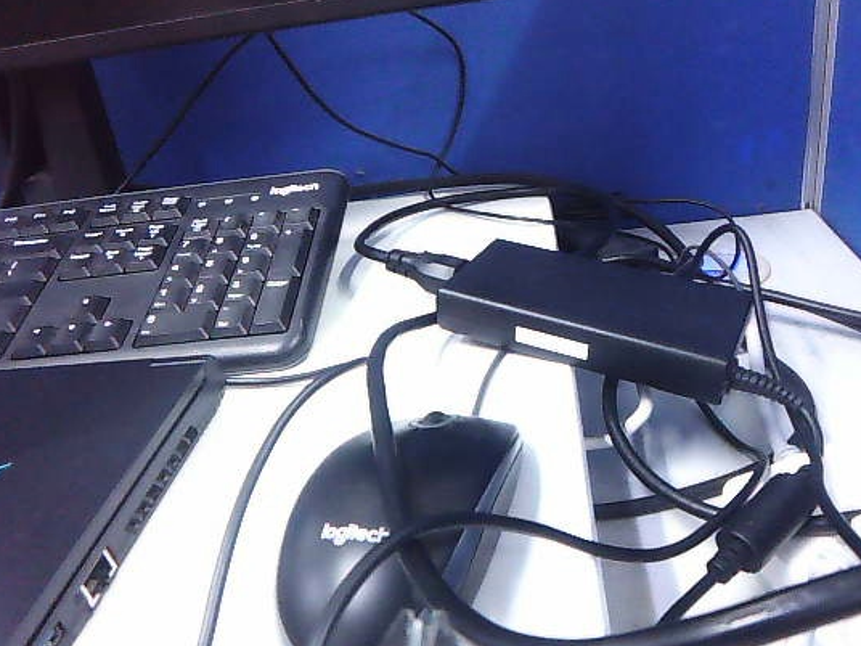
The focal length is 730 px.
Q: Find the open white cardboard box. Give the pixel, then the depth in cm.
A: Open white cardboard box not found
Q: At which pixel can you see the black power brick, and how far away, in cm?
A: column 595, row 317, 31 centimetres
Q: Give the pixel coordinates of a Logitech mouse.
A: column 339, row 494
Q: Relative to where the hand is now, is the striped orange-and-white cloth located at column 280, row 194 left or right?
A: Not visible
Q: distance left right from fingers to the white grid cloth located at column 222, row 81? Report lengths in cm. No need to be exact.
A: No white grid cloth in view
